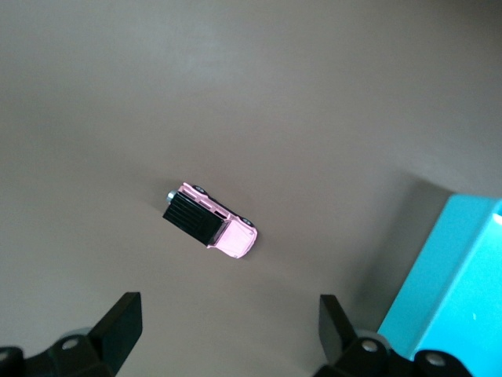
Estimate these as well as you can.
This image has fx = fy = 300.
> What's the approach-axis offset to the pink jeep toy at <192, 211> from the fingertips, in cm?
~23 centimeters
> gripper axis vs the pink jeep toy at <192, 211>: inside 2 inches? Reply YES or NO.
NO
